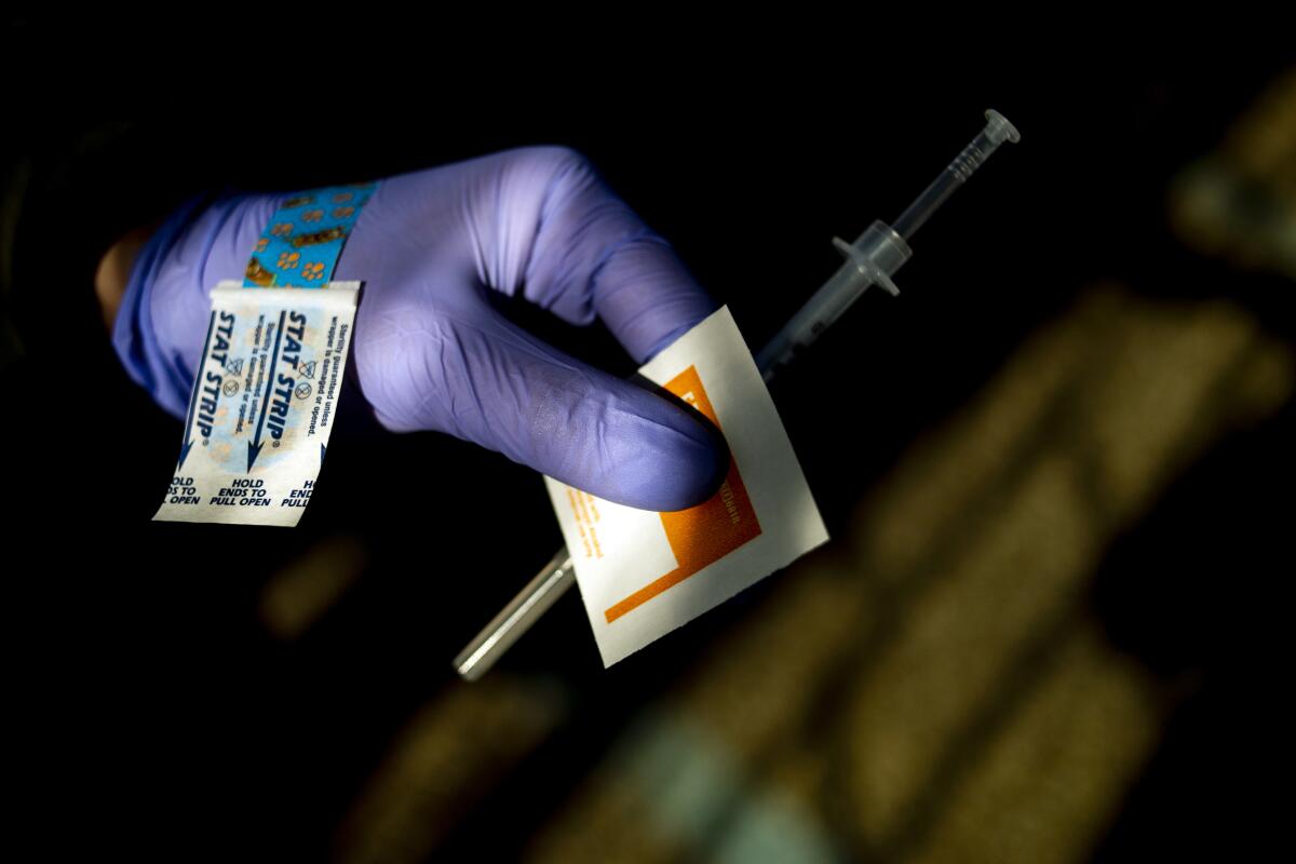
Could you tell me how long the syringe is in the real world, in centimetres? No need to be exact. 15 centimetres
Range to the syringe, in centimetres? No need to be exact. 18 centimetres
